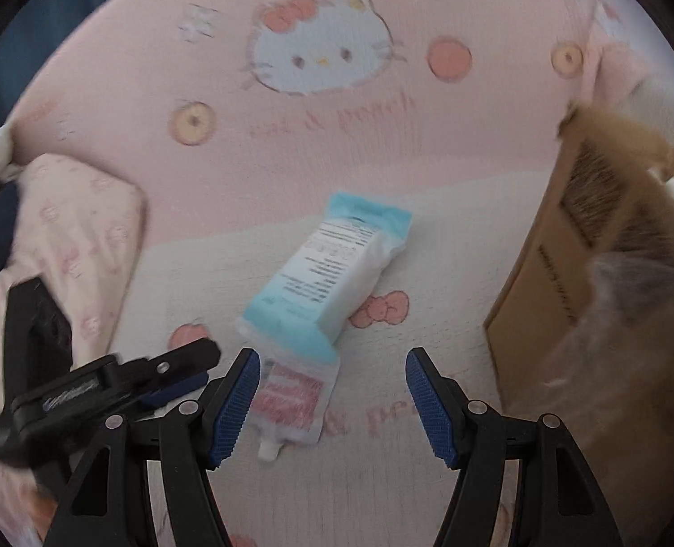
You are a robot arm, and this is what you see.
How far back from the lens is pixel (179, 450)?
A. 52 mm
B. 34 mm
A
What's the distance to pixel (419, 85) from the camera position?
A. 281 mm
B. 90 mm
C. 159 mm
A
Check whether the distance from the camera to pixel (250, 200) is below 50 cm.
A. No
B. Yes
B
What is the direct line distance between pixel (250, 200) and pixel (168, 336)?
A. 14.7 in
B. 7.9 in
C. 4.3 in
B
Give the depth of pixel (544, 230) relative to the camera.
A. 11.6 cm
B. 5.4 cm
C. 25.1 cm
A
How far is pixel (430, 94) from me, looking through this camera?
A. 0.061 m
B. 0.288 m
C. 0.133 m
B
